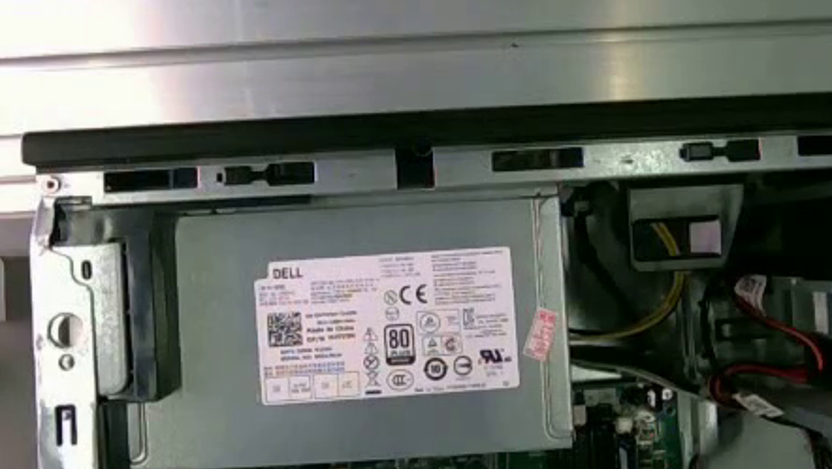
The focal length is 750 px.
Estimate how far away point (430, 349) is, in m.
0.225
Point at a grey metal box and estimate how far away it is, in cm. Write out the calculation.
Location: (213, 424)
Endpoints: (338, 207), (353, 460)
Size in the image = √((353 - 338)² + (460 - 207)²) = 253 px
Physical size ≈ 7.6 cm
Depth = focal length × physical size / size in the image = 750 × 7.6 / 253 = 22.5 cm
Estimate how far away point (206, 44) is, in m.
0.385
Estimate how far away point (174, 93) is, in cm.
38.4
